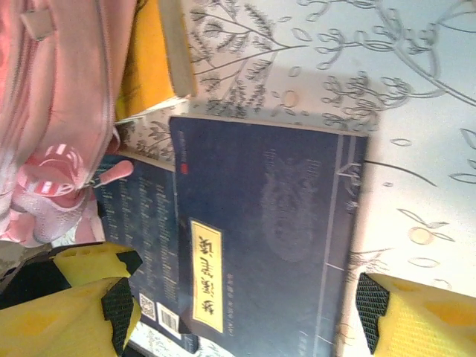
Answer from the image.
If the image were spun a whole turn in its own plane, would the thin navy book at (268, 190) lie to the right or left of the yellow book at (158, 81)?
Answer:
right
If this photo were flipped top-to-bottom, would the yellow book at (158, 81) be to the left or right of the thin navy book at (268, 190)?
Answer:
left
